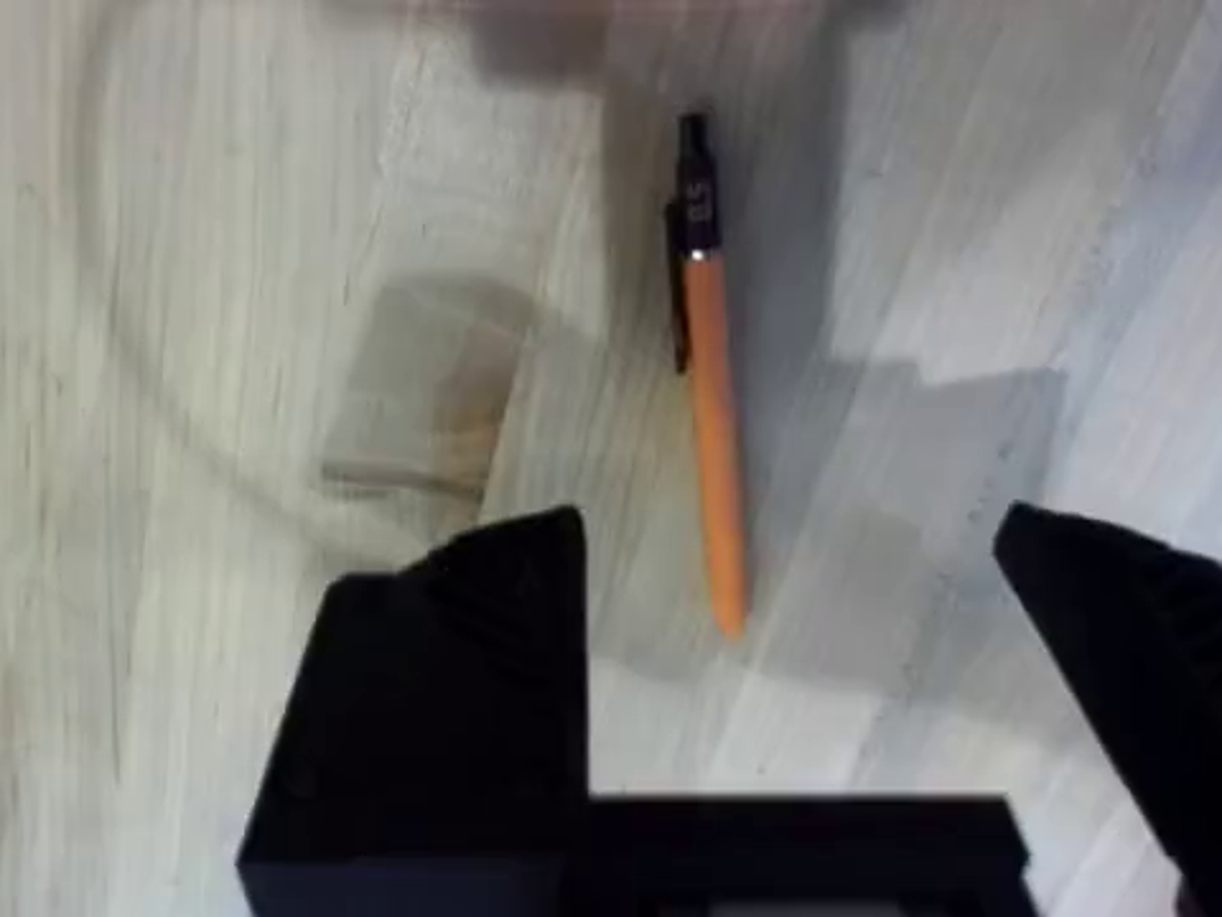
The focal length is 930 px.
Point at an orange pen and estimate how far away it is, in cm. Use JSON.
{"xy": [688, 215], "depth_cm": 22.7}
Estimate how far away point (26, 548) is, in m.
0.268
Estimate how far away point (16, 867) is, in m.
0.312
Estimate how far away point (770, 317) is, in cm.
24.6
